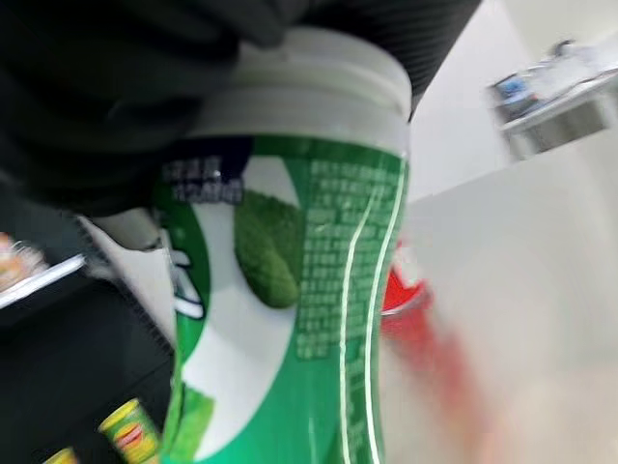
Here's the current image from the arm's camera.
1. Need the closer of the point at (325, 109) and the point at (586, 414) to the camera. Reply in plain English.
Between the point at (325, 109) and the point at (586, 414), the one closer to the camera is the point at (325, 109).
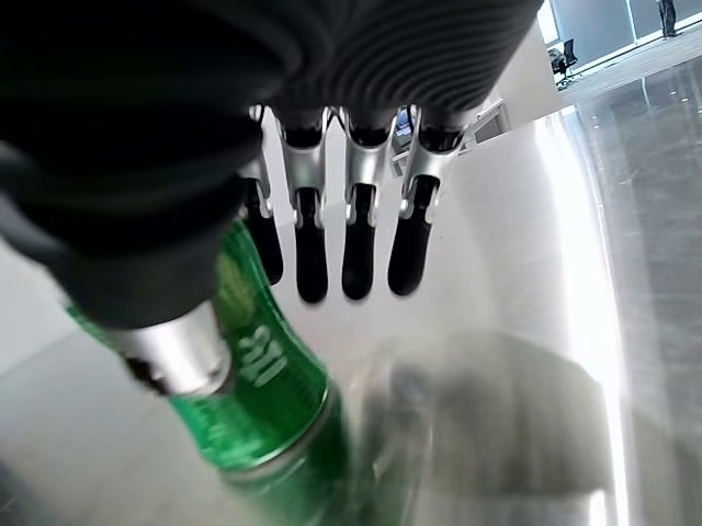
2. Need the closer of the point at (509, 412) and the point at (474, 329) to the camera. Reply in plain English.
Between the point at (509, 412) and the point at (474, 329), the one closer to the camera is the point at (509, 412).
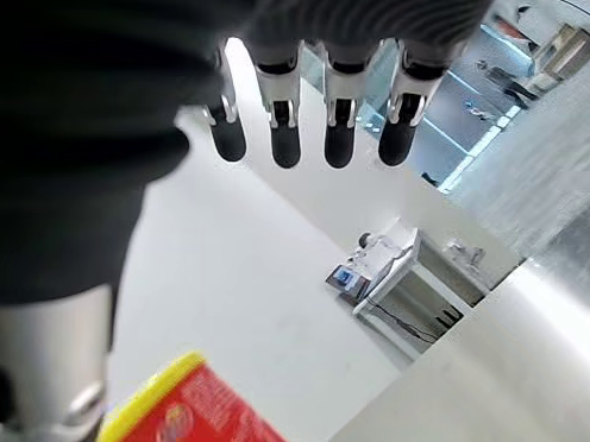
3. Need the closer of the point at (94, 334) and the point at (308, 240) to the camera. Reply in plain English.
Between the point at (94, 334) and the point at (308, 240), the one closer to the camera is the point at (94, 334).
